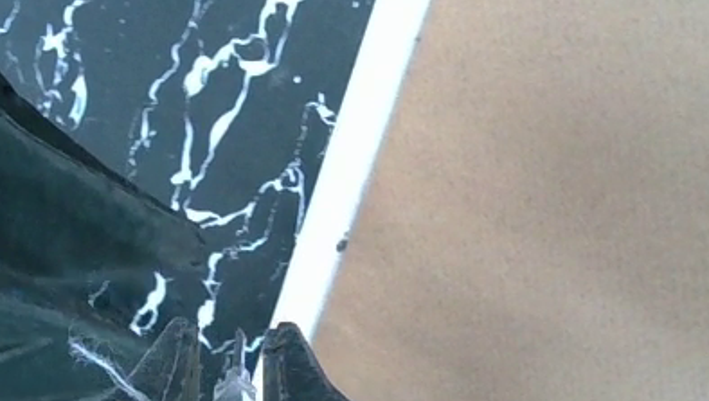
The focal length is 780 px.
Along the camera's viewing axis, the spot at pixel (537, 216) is 0.255 m out.
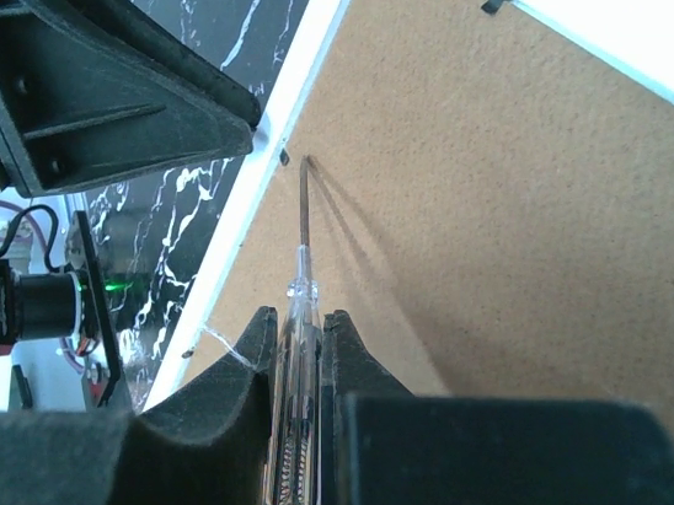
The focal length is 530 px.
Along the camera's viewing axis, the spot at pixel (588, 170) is 0.121 m out.
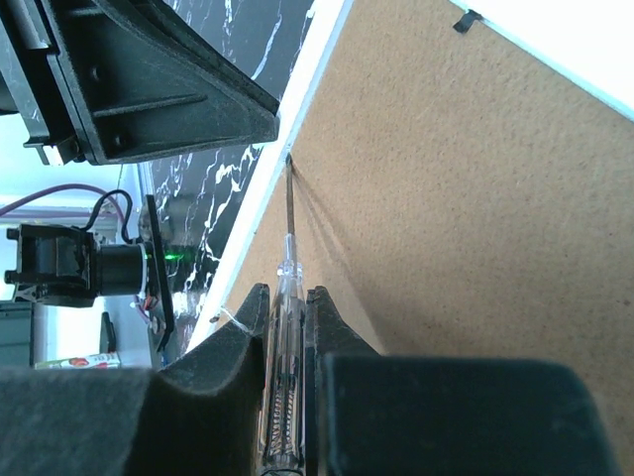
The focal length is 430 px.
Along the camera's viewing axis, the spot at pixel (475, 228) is 0.116 m out.
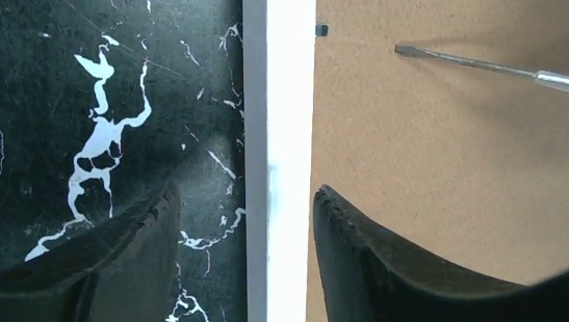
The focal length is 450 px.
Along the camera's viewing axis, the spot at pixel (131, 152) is 0.167 m out.
